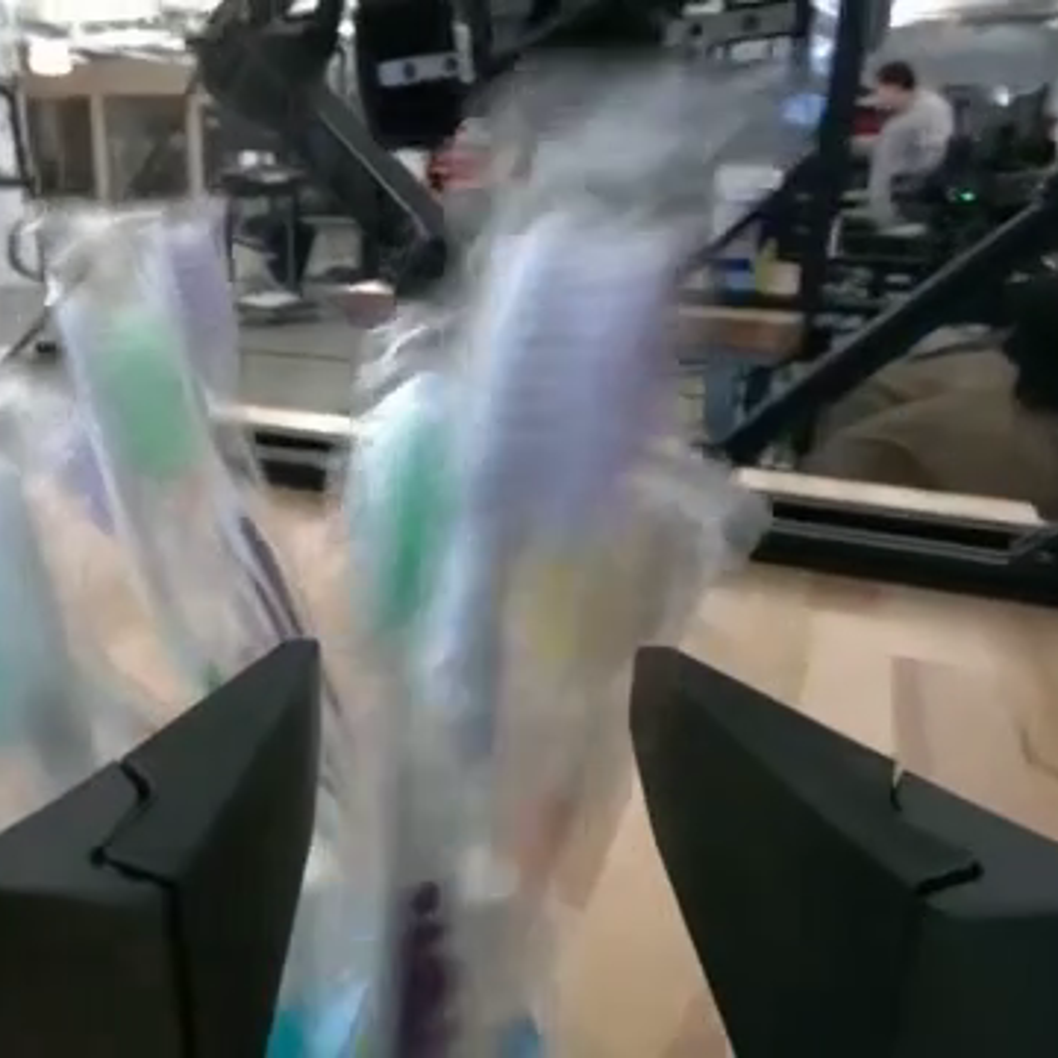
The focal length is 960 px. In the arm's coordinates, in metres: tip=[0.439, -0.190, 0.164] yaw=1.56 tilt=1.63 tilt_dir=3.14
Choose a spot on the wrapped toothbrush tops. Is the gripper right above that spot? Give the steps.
Wrapped toothbrush tops: at (468, 677)
Spot straight below the gripper: (453, 928)
Offset right in the image ≈ -0.001 m
Offset up in the image ≈ 0.011 m
Image right, in the arm's axes = (cos(yaw), sin(yaw)) = (cos(1.56), sin(1.56)) = (0.011, 1.000)
Image up, in the arm's axes = (-sin(yaw), cos(yaw)) = (-1.000, 0.011)
Move = offset right * image right + offset up * image up = -0.001 * (0.011, 1.000) + 0.011 * (-1.000, 0.011) = (-0.011, -0.001) m
New position = tip + move = (0.439, -0.190) + (-0.011, -0.001) = (0.428, -0.191) m
Length of the move = sqrt((-0.011)^2 + (-0.001)^2) = 0.011 m
Lined up (within 0.02 m)? 0.011 < 0.02, so yes
